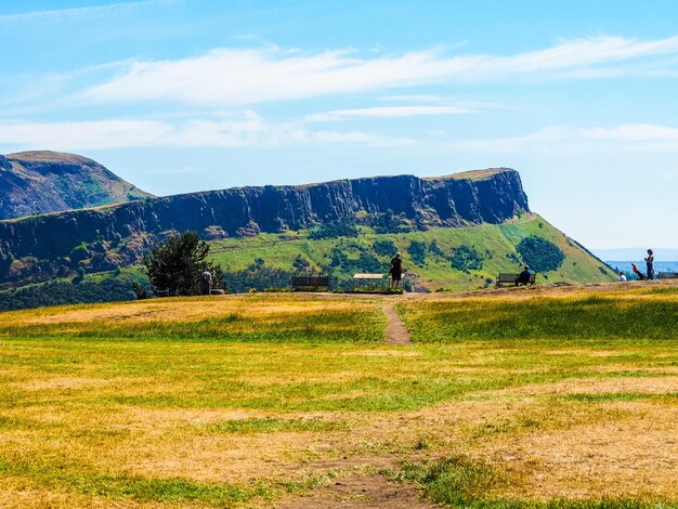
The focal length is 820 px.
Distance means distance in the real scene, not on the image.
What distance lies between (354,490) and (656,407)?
9825mm

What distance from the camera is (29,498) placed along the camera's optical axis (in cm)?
1492

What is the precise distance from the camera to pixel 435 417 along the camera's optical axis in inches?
869

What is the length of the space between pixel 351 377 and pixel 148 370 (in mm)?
8433

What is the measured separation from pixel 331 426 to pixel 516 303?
1343 inches

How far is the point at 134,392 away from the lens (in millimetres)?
27406

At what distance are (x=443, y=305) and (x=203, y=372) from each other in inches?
1042

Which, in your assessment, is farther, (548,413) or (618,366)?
(618,366)

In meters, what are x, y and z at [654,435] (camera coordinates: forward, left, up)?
(18.14, -6.96, -4.00)

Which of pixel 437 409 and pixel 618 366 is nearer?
pixel 437 409

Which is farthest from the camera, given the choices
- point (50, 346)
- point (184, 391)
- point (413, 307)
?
point (413, 307)

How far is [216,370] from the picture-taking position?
33.2 metres

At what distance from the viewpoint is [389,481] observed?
16250 mm

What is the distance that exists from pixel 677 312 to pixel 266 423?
3260cm

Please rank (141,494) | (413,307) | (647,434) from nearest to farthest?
1. (141,494)
2. (647,434)
3. (413,307)

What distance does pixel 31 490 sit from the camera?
15500 millimetres

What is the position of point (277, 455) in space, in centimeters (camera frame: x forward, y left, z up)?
(1842, 137, -450)

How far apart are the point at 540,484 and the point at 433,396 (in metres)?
10.6

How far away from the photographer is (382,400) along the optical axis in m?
25.3

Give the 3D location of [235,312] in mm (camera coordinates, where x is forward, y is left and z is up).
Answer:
(56938, 7159, -4010)

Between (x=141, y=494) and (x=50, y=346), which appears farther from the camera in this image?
(x=50, y=346)

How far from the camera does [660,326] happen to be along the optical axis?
44875mm

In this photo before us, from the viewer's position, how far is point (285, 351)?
4125 centimetres
